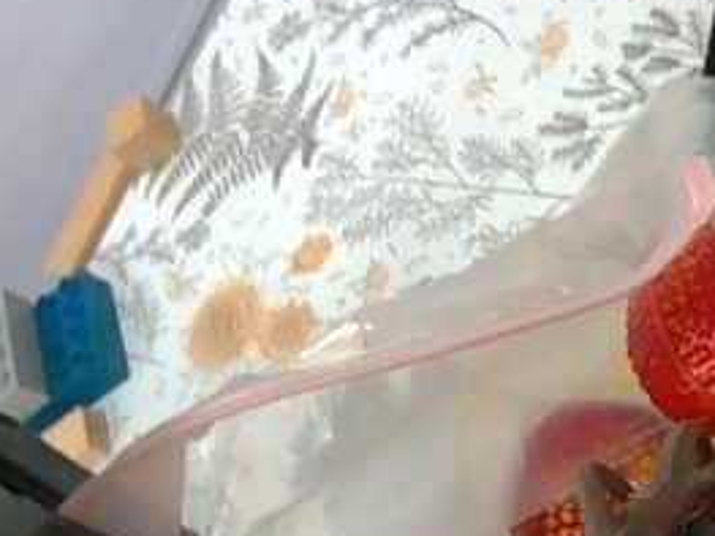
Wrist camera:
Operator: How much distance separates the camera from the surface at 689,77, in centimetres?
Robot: 46 centimetres
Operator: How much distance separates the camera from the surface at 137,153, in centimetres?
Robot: 66 centimetres
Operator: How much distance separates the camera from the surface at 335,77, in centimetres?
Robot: 61 centimetres
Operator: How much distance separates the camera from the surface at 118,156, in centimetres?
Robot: 66 centimetres
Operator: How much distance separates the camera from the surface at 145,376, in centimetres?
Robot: 60 centimetres
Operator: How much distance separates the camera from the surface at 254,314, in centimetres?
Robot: 58 centimetres
